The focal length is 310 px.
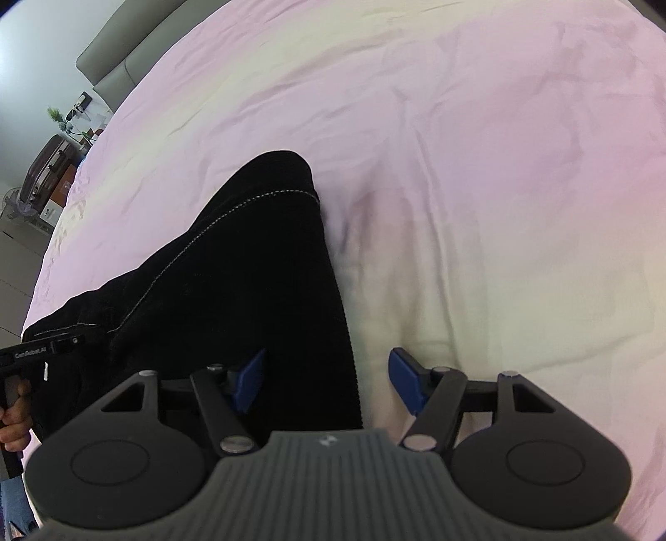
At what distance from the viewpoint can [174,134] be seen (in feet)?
1.416

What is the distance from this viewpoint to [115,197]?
48.8 cm

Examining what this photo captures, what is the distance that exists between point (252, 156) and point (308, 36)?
230mm

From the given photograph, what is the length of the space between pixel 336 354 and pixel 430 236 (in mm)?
76

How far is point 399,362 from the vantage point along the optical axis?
4.53 inches

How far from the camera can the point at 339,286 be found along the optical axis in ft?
0.570

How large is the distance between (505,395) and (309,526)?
0.206ft

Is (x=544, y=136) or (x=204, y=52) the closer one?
(x=544, y=136)

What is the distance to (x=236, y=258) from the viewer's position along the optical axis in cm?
15.5

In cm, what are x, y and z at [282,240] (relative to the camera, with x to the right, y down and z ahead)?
(-2.5, -2.0, 15.6)

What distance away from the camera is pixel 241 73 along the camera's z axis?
14.94 inches

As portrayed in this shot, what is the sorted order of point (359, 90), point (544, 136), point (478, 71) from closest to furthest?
1. point (544, 136)
2. point (478, 71)
3. point (359, 90)

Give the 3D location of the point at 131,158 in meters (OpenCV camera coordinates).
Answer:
(-0.439, -0.265, 0.541)

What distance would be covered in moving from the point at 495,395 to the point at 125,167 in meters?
0.745

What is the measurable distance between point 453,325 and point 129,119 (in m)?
0.930

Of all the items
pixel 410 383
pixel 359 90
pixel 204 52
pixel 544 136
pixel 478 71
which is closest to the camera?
pixel 410 383

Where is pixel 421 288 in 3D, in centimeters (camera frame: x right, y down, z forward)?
(4.3, 0.4, 14.6)

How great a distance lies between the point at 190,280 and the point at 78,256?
0.569 m

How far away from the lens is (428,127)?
6.98 inches

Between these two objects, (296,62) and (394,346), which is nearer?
(394,346)

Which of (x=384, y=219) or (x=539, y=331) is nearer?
(x=539, y=331)

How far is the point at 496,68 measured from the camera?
0.158 meters

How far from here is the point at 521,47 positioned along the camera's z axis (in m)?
0.148
